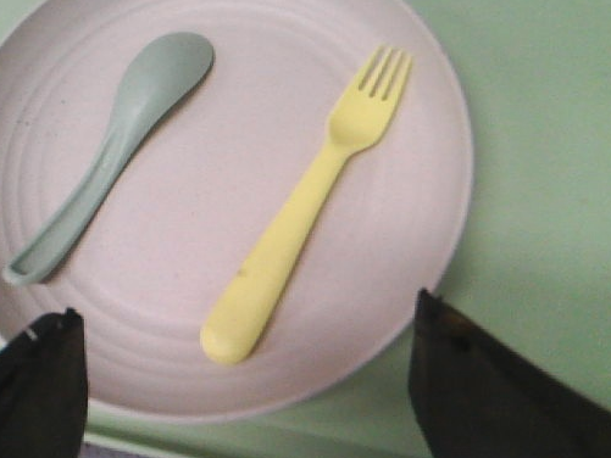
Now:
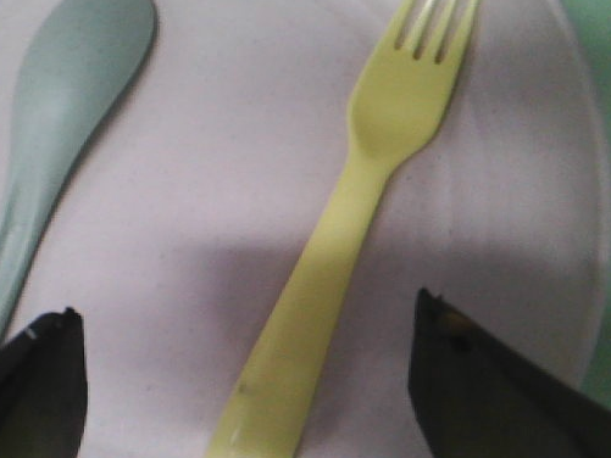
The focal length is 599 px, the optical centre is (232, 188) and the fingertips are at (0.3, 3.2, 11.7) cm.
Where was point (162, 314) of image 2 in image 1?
[192, 230]
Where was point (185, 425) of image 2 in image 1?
[198, 301]
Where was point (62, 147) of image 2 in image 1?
[142, 122]
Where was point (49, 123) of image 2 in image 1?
[137, 107]
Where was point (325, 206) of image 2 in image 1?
[305, 170]
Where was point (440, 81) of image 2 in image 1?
[384, 110]
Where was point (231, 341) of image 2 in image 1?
[234, 252]
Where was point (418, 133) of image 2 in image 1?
[368, 138]
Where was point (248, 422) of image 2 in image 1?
[241, 294]
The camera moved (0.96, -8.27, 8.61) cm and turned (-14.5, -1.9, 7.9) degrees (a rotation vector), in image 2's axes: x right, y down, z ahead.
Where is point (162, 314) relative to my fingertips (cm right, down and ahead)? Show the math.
Same point in image 1: (192, 230)
Lens distortion: small
Corrected for the turn = (192, 230) rotated by (14.5, 1.9, -7.9) degrees = (207, 81)
Disparity in y = 81 - 314 = -233 px
Pixels from centre = 81 - 188 = -107 px
Depth = (focal length * move down - pixels from centre * move ahead) / disparity = (599 * (-8.27) - (-107) * 8.61) / (-233) = (-4953.73 - (-921.27)) / (-233) = -4032.46 / (-233) = 17.3 cm
Right of the camera = (x - centre x) * depth / focal length = (162 - 232) * 17.3 / 599 = -2.0 cm
Down from the camera = (y - centre y) * depth / focal length = (314 - 188) * 17.3 / 599 = 3.6 cm
Offset = (right, down, depth) - fingertips = (-2.0, 3.6, 17.3) - (0.3, 3.2, 11.7) = (-2.3, 0.4, 5.6) cm
Would the fingertips close on that exact spot? no
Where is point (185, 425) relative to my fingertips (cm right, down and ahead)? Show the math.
Same point in image 1: (198, 301)
Lens distortion: small
Corrected for the turn = (198, 301) rotated by (14.5, 1.9, -7.9) degrees = (224, 151)
Disparity in y = 151 - 425 = -274 px
Pixels from centre = 151 - 188 = -37 px
Depth = (focal length * move down - pixels from centre * move ahead) / disparity = (599 * (-8.27) - (-37) * 8.61) / (-274) = (-4953.73 - (-318.57)) / (-274) = -4635.16 / (-274) = 16.9 cm
Right of the camera = (x - centre x) * depth / focal length = (185 - 232) * 16.9 / 599 = -1.3 cm
Down from the camera = (y - centre y) * depth / focal length = (425 - 188) * 16.9 / 599 = 6.7 cm
Offset = (right, down, depth) - fingertips = (-1.3, 6.7, 16.9) - (0.3, 3.2, 11.7) = (-1.6, 3.5, 5.2) cm
Would the fingertips close on that exact spot? no
